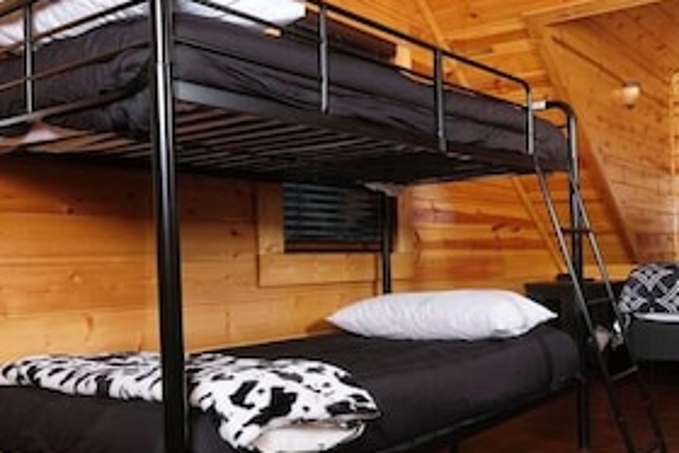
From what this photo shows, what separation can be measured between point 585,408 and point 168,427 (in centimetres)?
176

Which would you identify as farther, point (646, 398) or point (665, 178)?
point (665, 178)

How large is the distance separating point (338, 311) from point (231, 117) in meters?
1.45

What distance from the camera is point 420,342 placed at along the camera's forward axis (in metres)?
2.40

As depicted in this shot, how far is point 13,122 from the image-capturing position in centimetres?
175

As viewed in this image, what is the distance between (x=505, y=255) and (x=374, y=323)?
6.39 ft

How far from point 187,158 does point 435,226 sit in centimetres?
167

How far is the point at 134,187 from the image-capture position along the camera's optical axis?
2.47m

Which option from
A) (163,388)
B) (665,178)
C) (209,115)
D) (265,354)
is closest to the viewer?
(163,388)

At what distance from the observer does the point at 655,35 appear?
4457 millimetres

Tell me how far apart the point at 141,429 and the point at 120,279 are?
1015 millimetres

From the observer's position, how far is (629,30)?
4.23 metres

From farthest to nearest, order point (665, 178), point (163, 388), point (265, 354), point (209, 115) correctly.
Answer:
point (665, 178), point (265, 354), point (209, 115), point (163, 388)

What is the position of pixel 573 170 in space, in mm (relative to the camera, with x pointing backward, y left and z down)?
(-2494, -819, -195)

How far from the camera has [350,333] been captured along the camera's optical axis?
2.74m

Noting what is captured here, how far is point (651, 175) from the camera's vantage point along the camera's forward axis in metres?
4.89

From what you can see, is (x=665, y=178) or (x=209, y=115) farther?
(x=665, y=178)

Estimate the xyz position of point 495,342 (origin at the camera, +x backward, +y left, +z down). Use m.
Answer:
(-2.28, -0.49, 0.36)

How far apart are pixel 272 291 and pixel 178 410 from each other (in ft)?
4.94

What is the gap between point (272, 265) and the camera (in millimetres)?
2893

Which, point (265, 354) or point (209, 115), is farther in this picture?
point (265, 354)

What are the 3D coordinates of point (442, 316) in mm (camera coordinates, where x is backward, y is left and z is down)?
(-2399, -343, 289)

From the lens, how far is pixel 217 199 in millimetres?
2735
